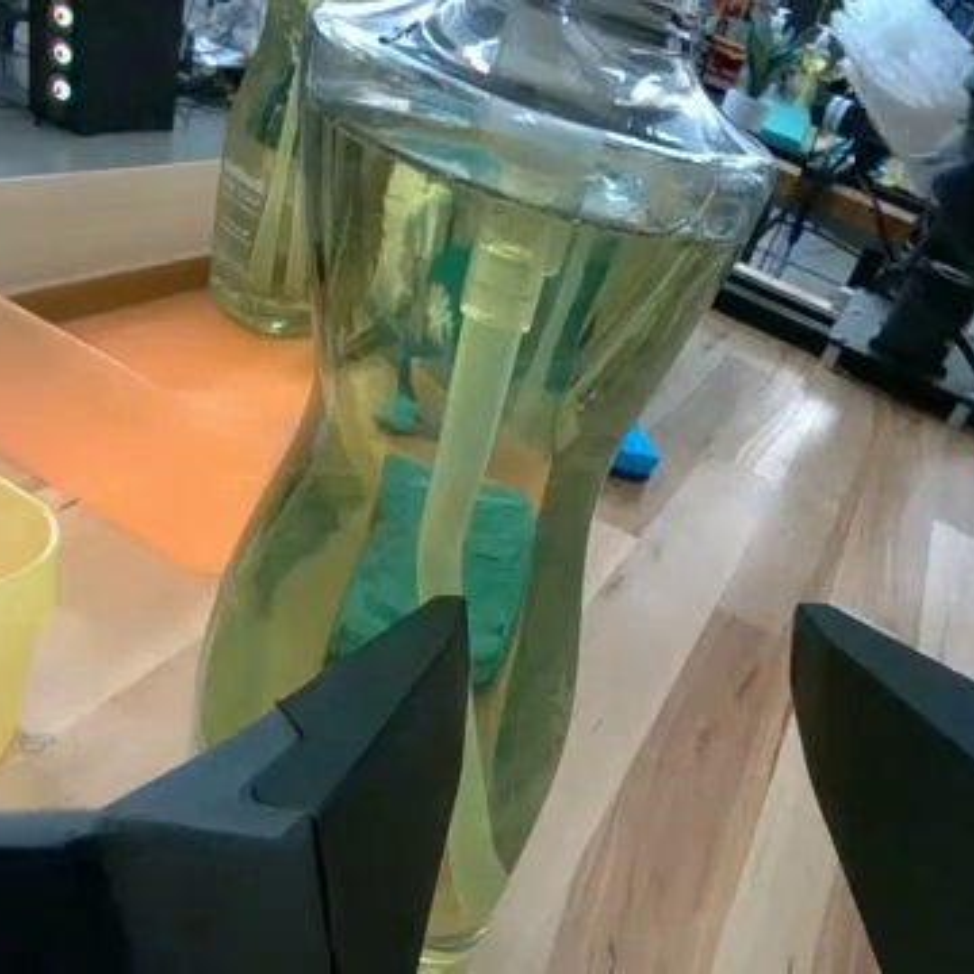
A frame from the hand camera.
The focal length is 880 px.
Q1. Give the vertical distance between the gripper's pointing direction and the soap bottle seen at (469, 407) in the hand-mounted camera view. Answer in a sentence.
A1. The vertical component of the soap bottle seen at (469, 407)'s offset from the gripper axis, in the wrist image, is 1.1 in up.

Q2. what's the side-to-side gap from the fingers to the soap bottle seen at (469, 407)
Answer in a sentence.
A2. To be in line with the soap bottle seen at (469, 407), the fingertips should slide 0.9 in left.

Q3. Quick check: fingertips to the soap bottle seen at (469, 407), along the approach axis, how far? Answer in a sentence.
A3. Along the gripper's pointing direction, the soap bottle seen at (469, 407) lies ahead of the fingertips by 0.6 in.

